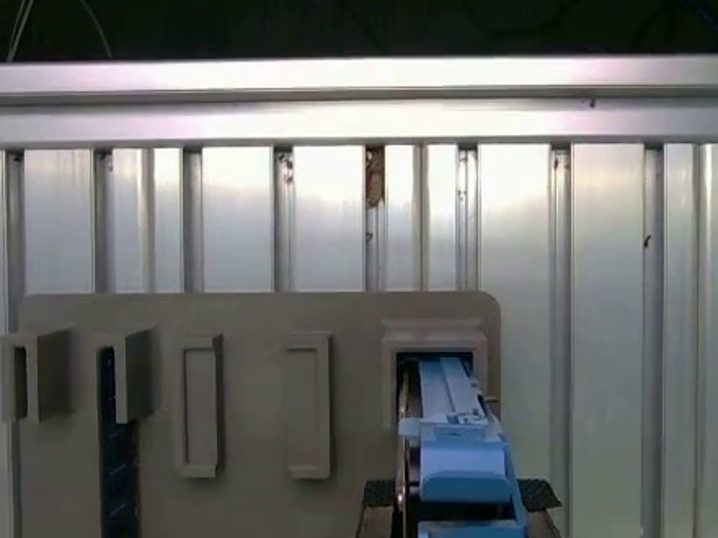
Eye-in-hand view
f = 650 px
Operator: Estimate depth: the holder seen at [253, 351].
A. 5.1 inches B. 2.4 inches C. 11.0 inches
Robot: C. 11.0 inches
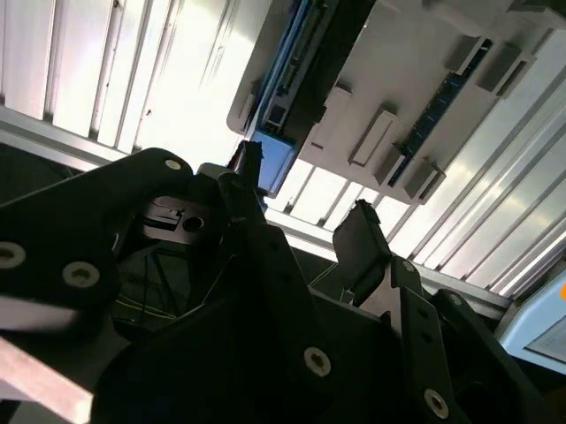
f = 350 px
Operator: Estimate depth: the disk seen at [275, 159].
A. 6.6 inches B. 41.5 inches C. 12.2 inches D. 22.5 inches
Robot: A. 6.6 inches
